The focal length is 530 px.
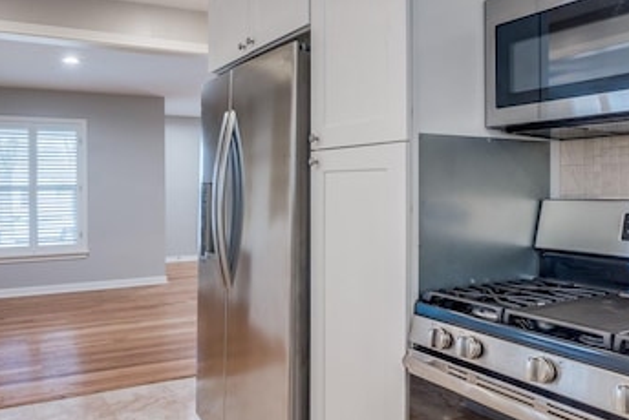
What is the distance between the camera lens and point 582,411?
123 centimetres

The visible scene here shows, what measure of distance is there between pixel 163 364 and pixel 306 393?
78.2 inches

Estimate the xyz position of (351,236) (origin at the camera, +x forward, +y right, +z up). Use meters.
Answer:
(1.79, 0.11, -0.08)

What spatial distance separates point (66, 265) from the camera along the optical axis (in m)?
5.93

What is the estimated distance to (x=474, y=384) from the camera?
143 centimetres

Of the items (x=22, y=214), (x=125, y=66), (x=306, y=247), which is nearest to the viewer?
(x=306, y=247)

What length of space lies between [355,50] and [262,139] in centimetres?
55

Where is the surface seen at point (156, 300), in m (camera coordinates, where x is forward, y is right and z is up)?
(5.67, -1.74, -0.99)

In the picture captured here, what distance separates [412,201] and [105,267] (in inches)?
216

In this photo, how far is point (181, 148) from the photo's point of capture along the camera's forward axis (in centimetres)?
828

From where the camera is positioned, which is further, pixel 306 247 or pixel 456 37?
pixel 306 247

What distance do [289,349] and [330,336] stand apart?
19cm

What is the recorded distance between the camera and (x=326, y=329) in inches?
75.9

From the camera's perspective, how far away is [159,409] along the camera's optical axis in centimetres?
293

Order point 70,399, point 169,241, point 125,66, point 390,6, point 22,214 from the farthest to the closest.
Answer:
point 169,241
point 22,214
point 125,66
point 70,399
point 390,6

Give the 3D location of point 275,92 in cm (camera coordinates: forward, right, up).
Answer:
(202, -16, 45)

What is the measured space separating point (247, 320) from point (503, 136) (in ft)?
3.90

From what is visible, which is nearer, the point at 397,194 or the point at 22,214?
the point at 397,194

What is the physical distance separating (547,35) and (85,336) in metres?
3.97

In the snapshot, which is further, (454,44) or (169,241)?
(169,241)

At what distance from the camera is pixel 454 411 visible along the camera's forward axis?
1501 mm

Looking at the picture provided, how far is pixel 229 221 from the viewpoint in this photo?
89.3 inches

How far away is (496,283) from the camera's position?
5.83 ft
